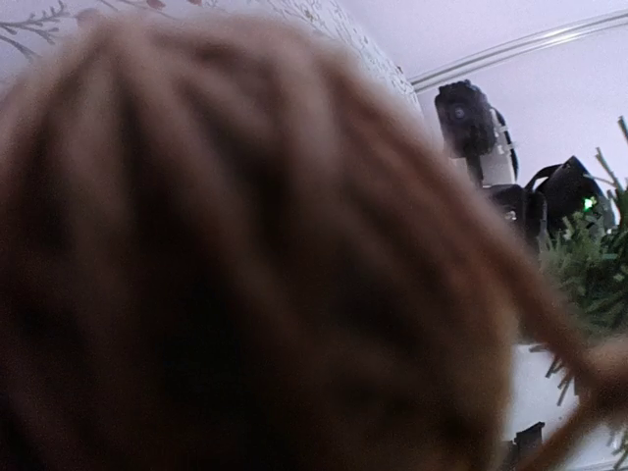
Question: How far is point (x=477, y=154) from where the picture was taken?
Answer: 21 centimeters

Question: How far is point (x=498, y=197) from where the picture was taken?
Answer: 18 centimeters

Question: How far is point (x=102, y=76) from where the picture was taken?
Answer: 10 centimeters

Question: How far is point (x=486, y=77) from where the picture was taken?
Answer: 63 centimeters

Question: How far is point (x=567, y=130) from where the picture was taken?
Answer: 55 centimeters

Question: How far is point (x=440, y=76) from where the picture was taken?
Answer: 67 centimeters

